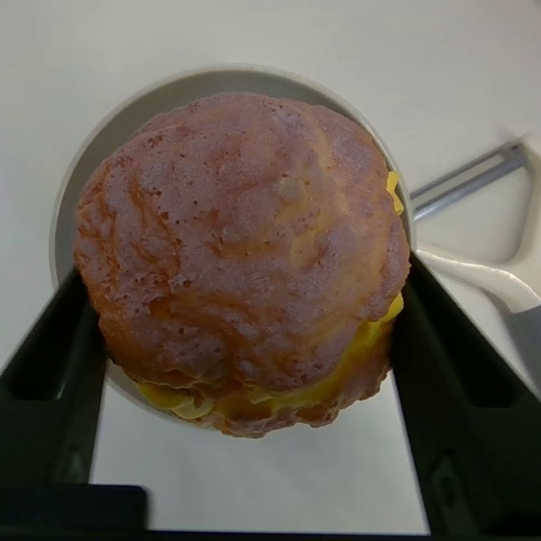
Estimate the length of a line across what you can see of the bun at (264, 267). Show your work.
Physical size ≈ 6.8 cm
Endpoints: (75, 237), (401, 290)
Size in pixels = √((401 − 75)² + (290 − 237)²) = 330 px
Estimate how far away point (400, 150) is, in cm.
21.7
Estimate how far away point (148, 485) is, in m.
0.208
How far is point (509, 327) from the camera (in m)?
0.205
